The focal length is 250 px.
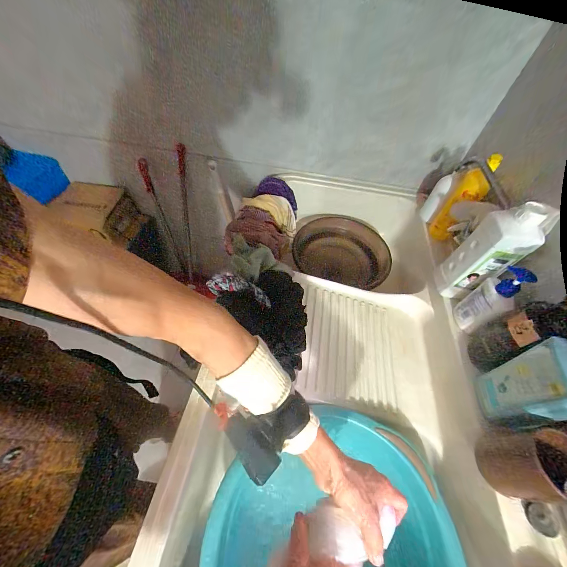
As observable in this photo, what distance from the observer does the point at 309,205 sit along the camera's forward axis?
93.2 cm

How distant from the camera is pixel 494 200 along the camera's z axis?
59.3 centimetres

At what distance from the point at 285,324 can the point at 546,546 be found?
19.11 inches

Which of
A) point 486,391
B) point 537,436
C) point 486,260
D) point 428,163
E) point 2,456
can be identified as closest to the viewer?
point 2,456

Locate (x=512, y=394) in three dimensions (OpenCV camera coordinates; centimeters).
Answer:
(35.3, 17.2, 37.9)

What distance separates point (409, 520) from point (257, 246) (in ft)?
1.977

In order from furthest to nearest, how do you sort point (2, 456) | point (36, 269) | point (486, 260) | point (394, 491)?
point (486, 260) > point (394, 491) > point (2, 456) > point (36, 269)

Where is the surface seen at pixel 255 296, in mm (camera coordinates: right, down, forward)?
(-58, 28, 517)

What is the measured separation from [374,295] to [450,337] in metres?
0.192

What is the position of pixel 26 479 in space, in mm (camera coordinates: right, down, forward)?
(-208, 159, 199)

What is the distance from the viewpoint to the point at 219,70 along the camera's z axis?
1.562 ft

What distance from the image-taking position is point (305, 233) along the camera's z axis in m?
0.842

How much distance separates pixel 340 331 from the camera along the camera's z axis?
0.593 metres

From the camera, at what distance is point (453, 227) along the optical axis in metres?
0.600

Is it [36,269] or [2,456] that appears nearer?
[36,269]

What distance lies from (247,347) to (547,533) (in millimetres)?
501

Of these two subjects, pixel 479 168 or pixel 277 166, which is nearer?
pixel 479 168

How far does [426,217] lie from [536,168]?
24.3cm

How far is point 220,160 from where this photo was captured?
820 millimetres

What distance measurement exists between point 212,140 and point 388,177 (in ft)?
1.904

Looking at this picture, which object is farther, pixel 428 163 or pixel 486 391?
pixel 428 163

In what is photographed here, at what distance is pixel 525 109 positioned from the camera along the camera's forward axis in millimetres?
474

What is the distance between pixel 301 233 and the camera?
0.831 m
